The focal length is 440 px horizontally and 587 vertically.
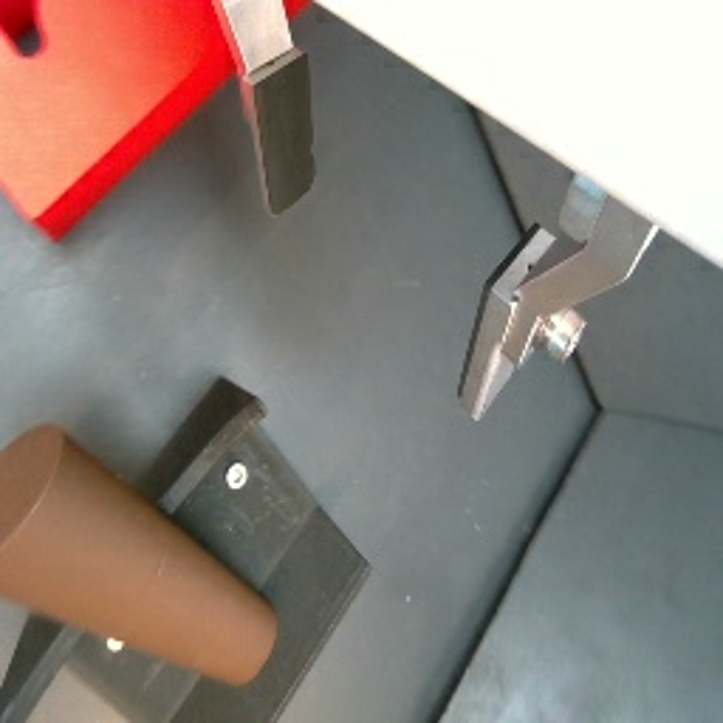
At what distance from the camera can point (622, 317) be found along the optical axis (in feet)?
1.06

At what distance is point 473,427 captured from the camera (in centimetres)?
31.0

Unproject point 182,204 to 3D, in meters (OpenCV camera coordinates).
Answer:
(-0.085, -0.059, 0.219)

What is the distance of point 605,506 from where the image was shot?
1.091 ft

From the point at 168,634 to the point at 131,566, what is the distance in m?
0.04

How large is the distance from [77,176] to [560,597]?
0.34m

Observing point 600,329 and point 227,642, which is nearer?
point 227,642

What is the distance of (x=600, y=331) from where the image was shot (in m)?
0.33

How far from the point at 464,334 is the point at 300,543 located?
0.494ft

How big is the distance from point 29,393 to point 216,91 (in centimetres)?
14.0

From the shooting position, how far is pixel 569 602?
0.31m

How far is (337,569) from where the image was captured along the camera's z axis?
0.771 feet

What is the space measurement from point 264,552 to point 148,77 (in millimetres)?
177

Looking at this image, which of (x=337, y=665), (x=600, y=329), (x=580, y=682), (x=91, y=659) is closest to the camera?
(x=91, y=659)

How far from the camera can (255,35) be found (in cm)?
11.6

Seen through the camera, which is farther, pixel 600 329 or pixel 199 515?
pixel 600 329

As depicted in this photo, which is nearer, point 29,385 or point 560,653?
point 29,385

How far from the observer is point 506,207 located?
31.6 cm

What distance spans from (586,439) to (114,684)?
0.35 metres

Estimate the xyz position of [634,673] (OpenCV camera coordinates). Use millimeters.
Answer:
(189, 158, 293)

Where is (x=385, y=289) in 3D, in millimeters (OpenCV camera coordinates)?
(20, -33, 274)

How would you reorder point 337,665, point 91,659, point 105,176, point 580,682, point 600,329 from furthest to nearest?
point 600,329
point 580,682
point 337,665
point 91,659
point 105,176

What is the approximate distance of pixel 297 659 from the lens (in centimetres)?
22.1
